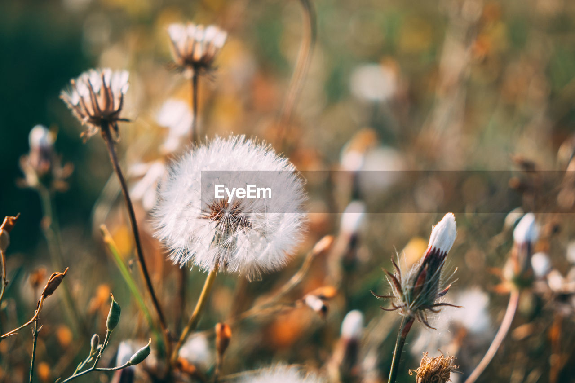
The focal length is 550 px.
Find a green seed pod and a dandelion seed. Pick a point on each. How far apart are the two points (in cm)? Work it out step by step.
Green seed pod: at (113, 315), depth ≈ 13.3 cm
Dandelion seed: at (234, 217), depth ≈ 14.9 cm
Offset across the image ≈ 3.6 cm
Depth offset = 14.9 − 13.3 = 1.6 cm
Straight-line distance = √(offset across the image² + depth offset²) = √(3.6² + 1.6²) = 3.9 cm
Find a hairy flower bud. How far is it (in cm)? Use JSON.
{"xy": [423, 275], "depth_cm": 14.2}
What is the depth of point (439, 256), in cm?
14.2
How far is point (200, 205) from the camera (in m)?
0.15
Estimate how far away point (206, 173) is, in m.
0.15
